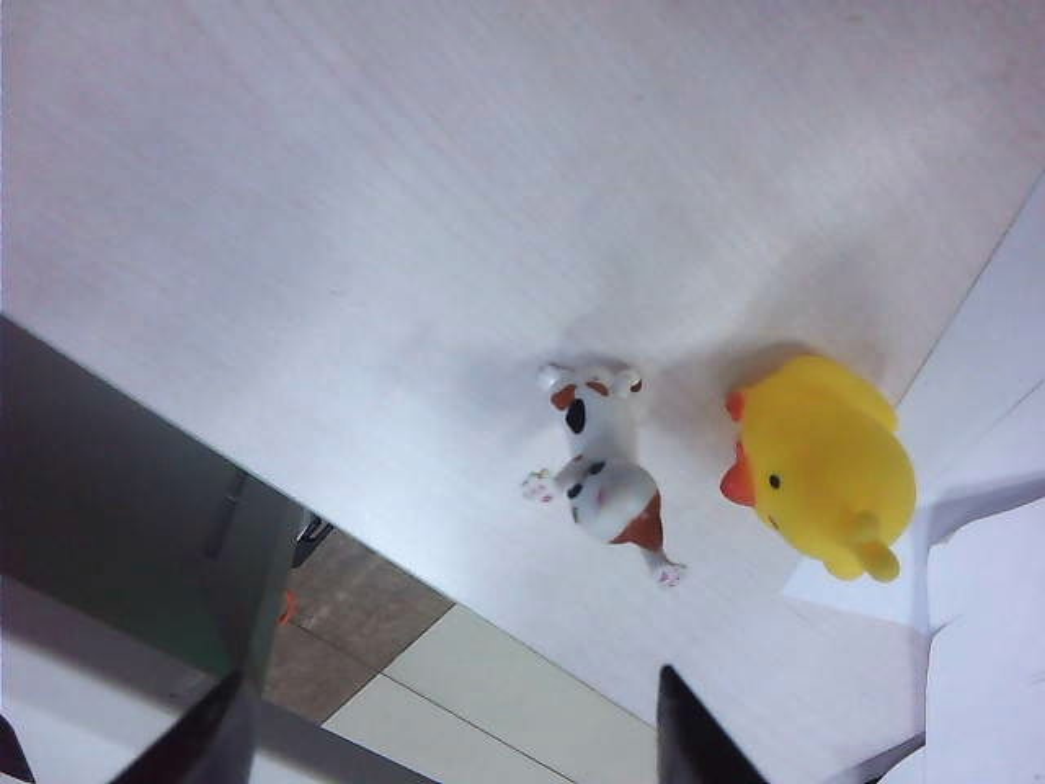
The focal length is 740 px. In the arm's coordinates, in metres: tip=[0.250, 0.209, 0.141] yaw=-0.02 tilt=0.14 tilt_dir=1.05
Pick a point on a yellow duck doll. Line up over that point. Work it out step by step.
Yellow duck doll: pixel (825, 474)
Where the gripper would land: (478, 358)
Error right in the picture ≈ 0.076 m
Error up in the picture ≈ -0.010 m
Picture right, in the arm's axes = (cos(yaw), sin(yaw)) = (cos(-0.02), sin(-0.02)) = (1.000, -0.020)
Picture up, in the arm's axes = (-sin(yaw), cos(yaw)) = (0.020, 1.000)
Move = error right × picture right + error up × picture up = 0.076 × (1.000, -0.020) + (-0.010) × (0.020, 1.000) = (0.076, -0.012) m
Target = tip + move = (0.250, 0.209) + (0.076, -0.012) = (0.326, 0.197) m
Length of the move = √(0.076² + (-0.012)²) = 0.077 m
Lined up before the move (within 0.02 m)? 0.077 ≥ 0.02, so no
